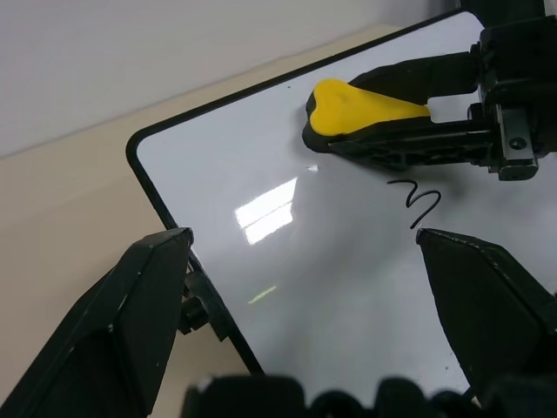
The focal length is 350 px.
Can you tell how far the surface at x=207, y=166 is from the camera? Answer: 0.171 metres
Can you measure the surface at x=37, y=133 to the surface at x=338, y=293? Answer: 0.361 metres
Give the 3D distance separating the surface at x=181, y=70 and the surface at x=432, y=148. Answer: 0.344 metres
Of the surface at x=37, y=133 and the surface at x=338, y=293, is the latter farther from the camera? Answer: No
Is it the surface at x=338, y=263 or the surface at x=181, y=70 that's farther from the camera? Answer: The surface at x=181, y=70
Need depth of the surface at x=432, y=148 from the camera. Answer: 0.161 metres
